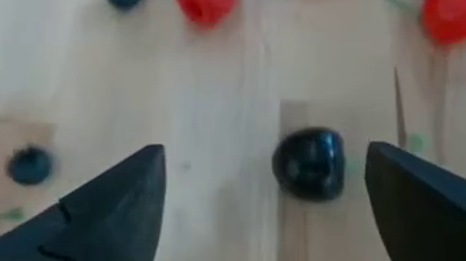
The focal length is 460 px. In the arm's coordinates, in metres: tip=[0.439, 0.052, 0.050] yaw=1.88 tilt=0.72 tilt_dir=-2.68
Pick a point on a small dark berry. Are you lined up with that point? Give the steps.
Small dark berry: pixel (309, 162)
Where the gripper would land, going straight down: (283, 196)
Offset right in the image ≈ 0.008 m
Offset up in the image ≈ 0.010 m
Image right, in the arm's axes = (cos(yaw), sin(yaw)) = (cos(1.88), sin(1.88)) = (-0.304, 0.953)
Image up, in the arm's axes = (-sin(yaw), cos(yaw)) = (-0.953, -0.304)
Move = offset right × image right + offset up × image up = 0.008 × (-0.304, 0.953) + 0.010 × (-0.953, -0.304) = (-0.012, 0.005) m
Target = tip + move = (0.439, 0.052) + (-0.012, 0.005) = (0.427, 0.057) m
Distance to move = √((-0.012)² + 0.005²) = 0.013 m
Lined up (within 0.02 m)? 0.013 < 0.02, so yes
